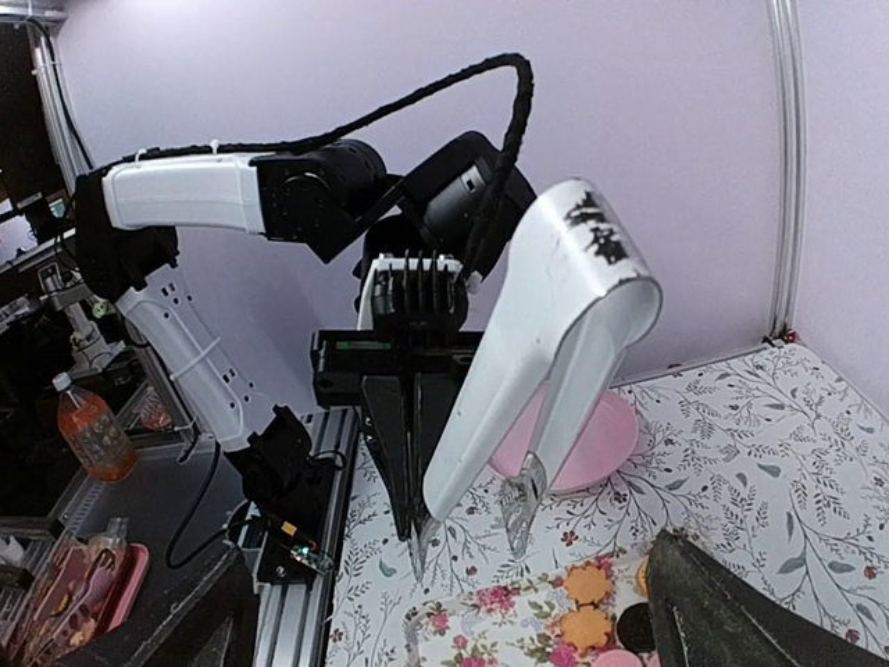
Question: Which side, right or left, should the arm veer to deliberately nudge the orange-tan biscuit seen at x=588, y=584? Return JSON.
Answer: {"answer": "right"}

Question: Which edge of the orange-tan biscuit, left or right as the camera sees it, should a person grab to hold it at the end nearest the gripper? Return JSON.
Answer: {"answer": "left"}

